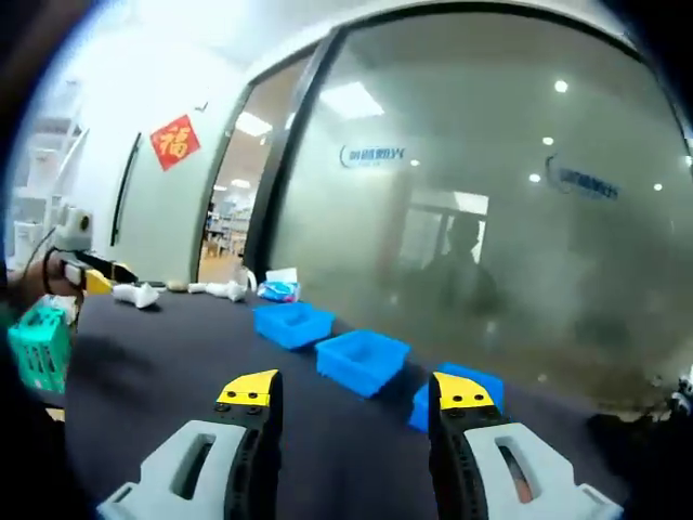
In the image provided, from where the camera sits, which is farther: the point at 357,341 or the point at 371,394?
the point at 357,341

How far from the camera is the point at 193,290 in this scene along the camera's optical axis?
1.808 ft

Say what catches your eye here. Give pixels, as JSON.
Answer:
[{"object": "bins", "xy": [292, 323]}, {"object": "green basket", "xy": [38, 345]}]

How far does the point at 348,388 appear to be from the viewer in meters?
0.335

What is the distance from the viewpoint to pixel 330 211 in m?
0.753

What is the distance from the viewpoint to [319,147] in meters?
0.806

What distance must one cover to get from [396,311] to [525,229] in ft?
1.315

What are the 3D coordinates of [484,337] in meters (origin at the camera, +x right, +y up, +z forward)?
(0.308, -0.168, 0.477)

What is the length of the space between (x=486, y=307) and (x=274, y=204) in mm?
859

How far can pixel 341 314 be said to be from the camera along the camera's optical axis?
71.0 centimetres

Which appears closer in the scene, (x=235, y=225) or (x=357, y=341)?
(x=357, y=341)

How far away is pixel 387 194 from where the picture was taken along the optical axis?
2.106 feet

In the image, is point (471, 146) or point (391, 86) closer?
point (471, 146)

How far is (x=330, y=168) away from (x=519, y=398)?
0.878m

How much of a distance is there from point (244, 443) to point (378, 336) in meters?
0.439

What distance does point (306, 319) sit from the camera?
0.571 meters

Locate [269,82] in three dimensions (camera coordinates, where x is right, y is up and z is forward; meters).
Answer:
(-0.699, 1.468, 1.275)

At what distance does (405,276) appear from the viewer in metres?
0.601
